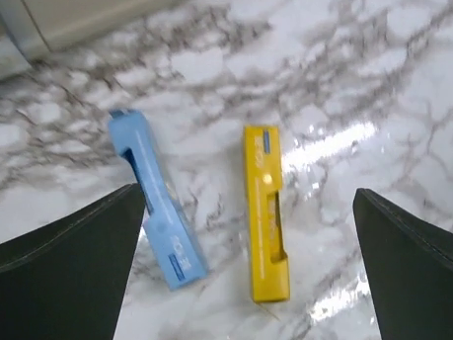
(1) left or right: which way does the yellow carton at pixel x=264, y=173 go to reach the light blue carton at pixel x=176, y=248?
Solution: left
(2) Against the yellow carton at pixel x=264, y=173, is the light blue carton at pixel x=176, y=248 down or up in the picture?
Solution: down
